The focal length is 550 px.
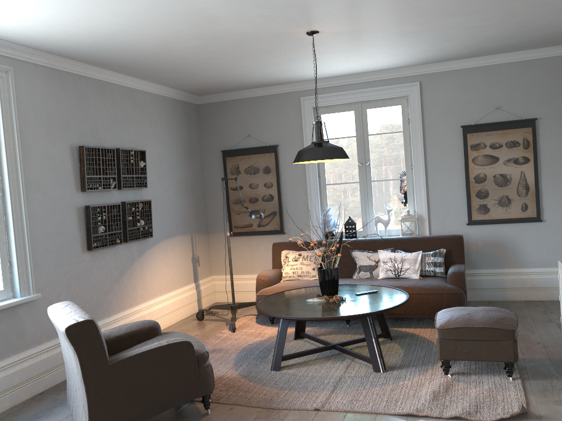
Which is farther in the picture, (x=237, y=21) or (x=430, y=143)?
(x=430, y=143)

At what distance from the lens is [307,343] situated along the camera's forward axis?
16.5 feet

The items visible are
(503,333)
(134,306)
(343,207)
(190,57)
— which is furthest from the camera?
(343,207)

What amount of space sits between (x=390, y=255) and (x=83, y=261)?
9.88ft

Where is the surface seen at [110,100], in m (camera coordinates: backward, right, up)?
(-5.49, -1.70, 1.11)

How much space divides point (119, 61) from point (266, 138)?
2370mm

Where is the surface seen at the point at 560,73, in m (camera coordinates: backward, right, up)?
(-5.85, 3.00, 1.47)

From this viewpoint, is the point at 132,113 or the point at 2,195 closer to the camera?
the point at 2,195

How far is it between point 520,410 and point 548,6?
3099 mm

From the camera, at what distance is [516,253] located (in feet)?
20.0

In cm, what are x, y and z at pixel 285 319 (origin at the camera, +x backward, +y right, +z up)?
(-440, 4, -88)

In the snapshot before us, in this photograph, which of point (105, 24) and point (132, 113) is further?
point (132, 113)

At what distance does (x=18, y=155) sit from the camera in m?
4.27

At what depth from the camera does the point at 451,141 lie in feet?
20.5

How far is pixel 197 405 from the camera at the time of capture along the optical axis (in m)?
3.81

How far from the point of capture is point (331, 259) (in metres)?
4.61

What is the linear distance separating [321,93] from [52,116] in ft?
10.6

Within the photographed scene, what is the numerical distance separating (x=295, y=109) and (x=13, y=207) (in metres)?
3.66

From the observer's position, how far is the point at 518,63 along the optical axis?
19.6 ft

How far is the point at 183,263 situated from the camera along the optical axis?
6.67 metres

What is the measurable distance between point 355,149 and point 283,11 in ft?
9.62

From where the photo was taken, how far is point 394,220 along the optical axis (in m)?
6.57

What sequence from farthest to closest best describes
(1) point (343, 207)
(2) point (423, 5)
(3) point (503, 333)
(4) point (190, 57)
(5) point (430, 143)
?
(1) point (343, 207) → (5) point (430, 143) → (4) point (190, 57) → (2) point (423, 5) → (3) point (503, 333)
